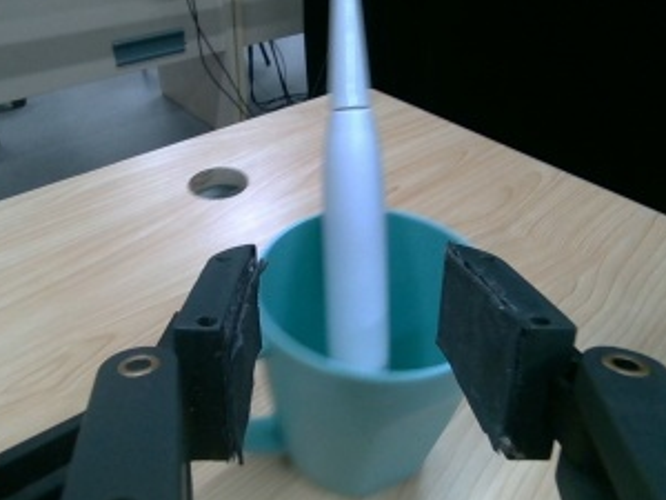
How much depth separates the point at [78, 338] from the point at [269, 85], in cm? Digits only.
Answer:
149.6
Guess how far the point at [487, 183] is from the lens. Give it in cm. Digits only.
Answer:
41.8
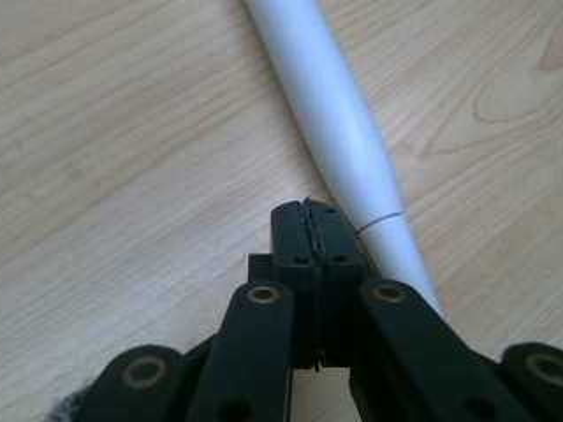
How much depth separates the point at [264, 292] from the point at [94, 60], in cm? Digits only.
Answer:
7.7
Guess how far the point at [173, 254] is from the lens. Give it in cm. Digits only.
Answer:
12.9
